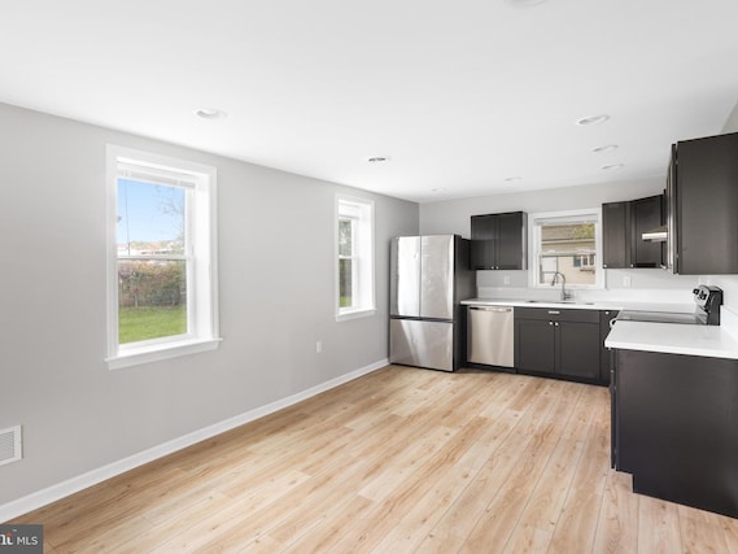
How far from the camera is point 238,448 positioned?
10.5 ft

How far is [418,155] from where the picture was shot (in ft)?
11.9

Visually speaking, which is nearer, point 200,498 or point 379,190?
point 200,498

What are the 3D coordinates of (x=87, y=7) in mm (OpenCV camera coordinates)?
(-1035, -993, 1524)

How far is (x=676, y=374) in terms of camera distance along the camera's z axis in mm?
2336

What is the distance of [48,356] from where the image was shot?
2.50m

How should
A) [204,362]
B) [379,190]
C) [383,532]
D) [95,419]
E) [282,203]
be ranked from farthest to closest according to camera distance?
[379,190] > [282,203] > [204,362] > [95,419] > [383,532]

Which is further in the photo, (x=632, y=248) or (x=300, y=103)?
(x=632, y=248)

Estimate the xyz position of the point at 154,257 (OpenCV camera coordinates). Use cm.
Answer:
(-162, -15, 314)

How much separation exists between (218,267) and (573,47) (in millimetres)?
2882

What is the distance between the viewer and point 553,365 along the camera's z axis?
4.89 m

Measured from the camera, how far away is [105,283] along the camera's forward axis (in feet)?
9.02

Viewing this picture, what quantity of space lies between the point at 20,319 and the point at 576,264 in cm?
549

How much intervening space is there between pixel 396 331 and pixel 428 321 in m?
0.50

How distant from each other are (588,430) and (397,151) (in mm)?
2819

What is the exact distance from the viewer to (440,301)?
535 centimetres

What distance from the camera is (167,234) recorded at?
3.28 metres

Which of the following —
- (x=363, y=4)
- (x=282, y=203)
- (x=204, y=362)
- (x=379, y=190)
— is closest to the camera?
(x=363, y=4)

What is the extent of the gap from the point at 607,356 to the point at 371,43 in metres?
4.21

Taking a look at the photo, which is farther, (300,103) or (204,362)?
(204,362)

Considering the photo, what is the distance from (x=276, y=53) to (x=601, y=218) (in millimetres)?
4551

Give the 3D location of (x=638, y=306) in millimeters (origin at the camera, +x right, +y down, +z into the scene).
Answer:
(3127, 346, 4809)

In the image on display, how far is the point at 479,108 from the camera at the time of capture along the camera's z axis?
257 cm
